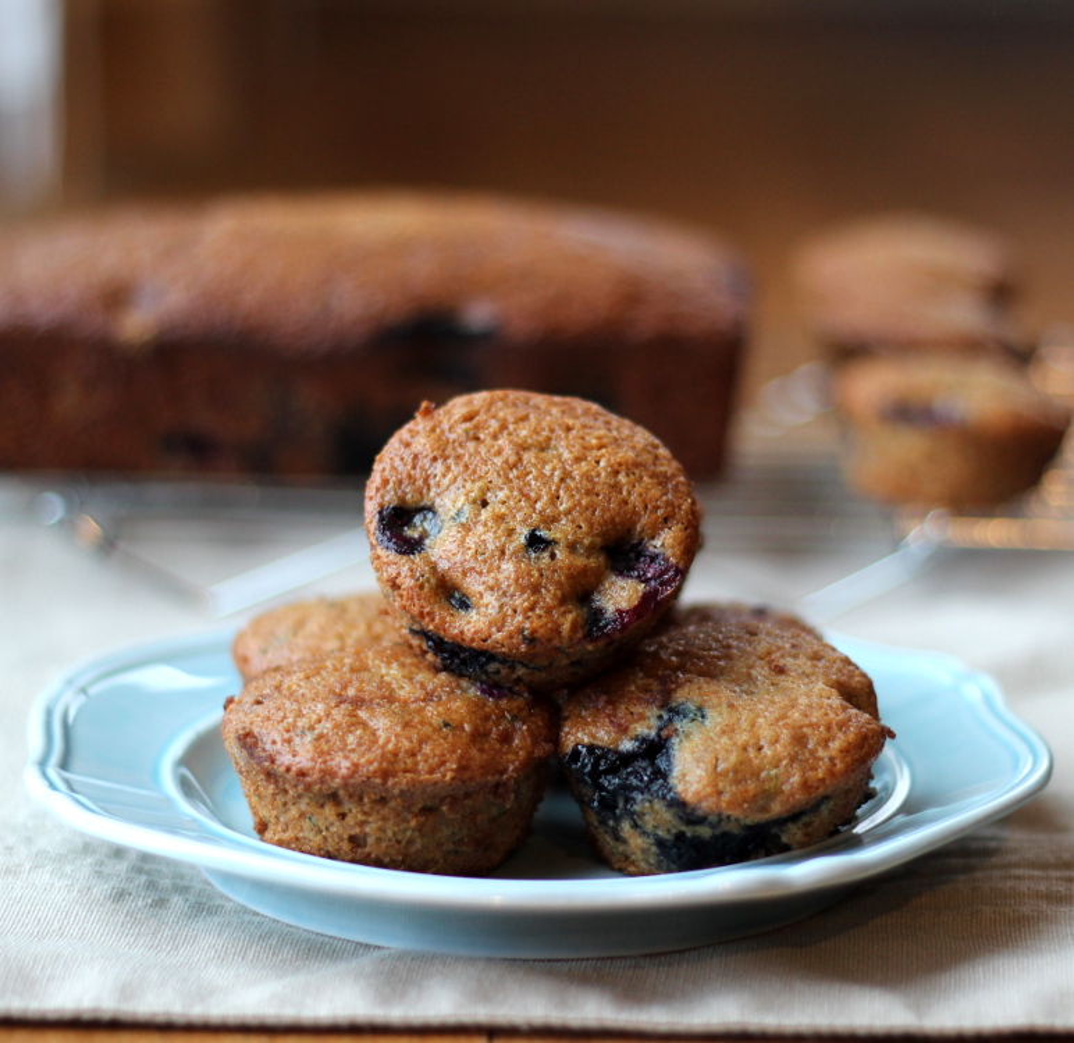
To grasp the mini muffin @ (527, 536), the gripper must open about 0.068 m.
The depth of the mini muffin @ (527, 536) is 0.411 m.
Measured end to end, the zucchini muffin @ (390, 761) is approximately 0.066 m.
